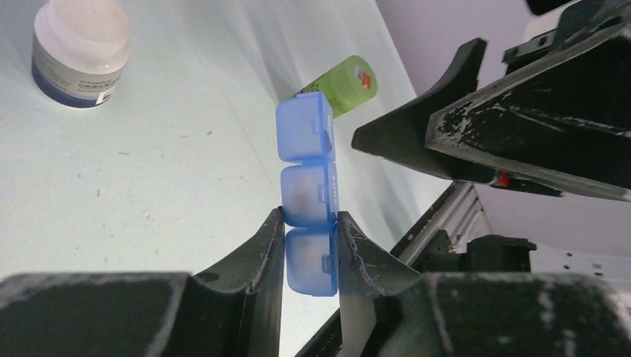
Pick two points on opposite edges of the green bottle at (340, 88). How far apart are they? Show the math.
Physical size ≈ 4.6 cm
Edge pixels: (328, 71), (353, 108)
Size in the image = √((353 - 328)² + (108 - 71)²) = 45 px
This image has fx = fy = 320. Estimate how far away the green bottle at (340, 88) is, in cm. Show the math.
Depth = focal length · physical size / size in the image = 320 · 4.6 / 45 = 32.7 cm
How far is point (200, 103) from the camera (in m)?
0.319
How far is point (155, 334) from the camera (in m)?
0.032
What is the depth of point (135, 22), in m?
0.293
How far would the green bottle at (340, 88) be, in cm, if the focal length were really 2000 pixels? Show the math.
Depth = focal length · physical size / size in the image = 2000 · 4.6 / 45 = 204.4 cm
